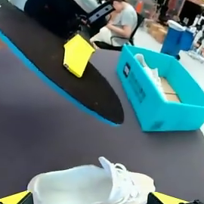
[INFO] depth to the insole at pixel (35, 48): 11.3 cm
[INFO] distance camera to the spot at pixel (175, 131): 55.8 cm
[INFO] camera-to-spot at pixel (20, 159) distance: 34.4 cm
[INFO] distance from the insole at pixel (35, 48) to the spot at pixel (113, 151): 37.4 cm
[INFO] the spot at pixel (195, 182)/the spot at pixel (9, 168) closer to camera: the spot at pixel (9, 168)
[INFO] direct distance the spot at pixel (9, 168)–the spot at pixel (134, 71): 51.7 cm
